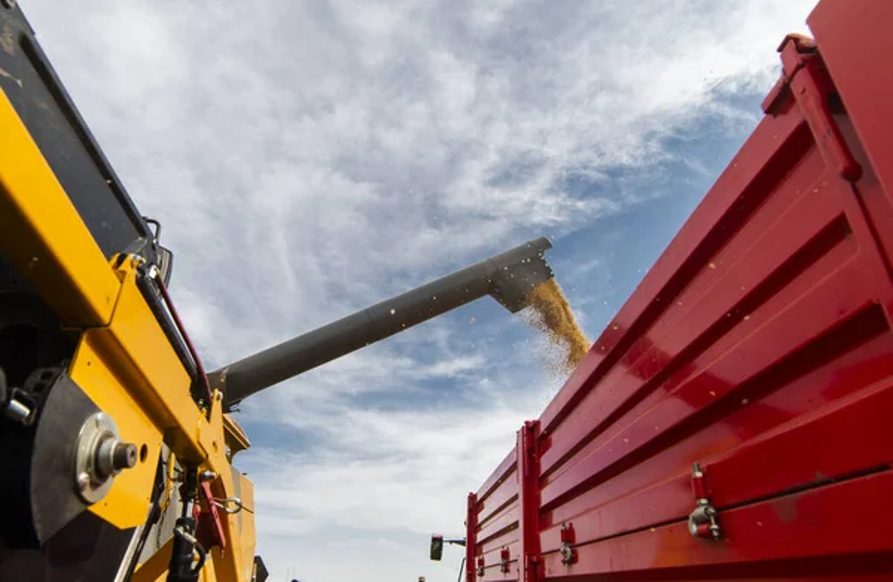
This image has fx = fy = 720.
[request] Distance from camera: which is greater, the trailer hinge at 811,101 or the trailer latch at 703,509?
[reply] That would be the trailer latch.
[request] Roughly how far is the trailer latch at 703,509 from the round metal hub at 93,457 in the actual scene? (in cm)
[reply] I get 138 cm.
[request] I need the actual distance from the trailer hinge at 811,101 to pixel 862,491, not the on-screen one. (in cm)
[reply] Roughly 76 cm in a straight line.
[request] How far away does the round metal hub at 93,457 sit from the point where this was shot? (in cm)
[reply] Looks like 153 cm.
